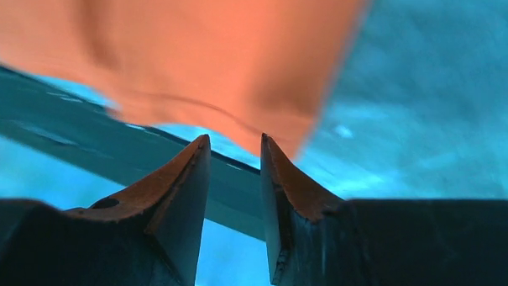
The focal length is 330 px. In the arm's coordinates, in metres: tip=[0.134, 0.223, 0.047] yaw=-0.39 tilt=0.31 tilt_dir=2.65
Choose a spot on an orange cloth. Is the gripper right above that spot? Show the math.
Orange cloth: at (206, 14)
Where the gripper would land: (259, 84)
Error right in the picture: about -0.025 m
Error up in the picture: about 0.038 m
Picture right, in the arm's axes = (cos(yaw), sin(yaw)) = (cos(-0.39), sin(-0.39)) = (0.925, -0.380)
Picture up, in the arm's axes = (-sin(yaw), cos(yaw)) = (0.380, 0.925)
Move = error right * picture right + error up * picture up = -0.025 * (0.925, -0.380) + 0.038 * (0.380, 0.925) = (-0.009, 0.045) m
Target = tip + move = (0.134, 0.223) + (-0.009, 0.045) = (0.125, 0.268) m
Length of the move = sqrt((-0.009)^2 + 0.045^2) = 0.046 m
Lined up (within 0.02 m)? 0.046 >= 0.02, so no
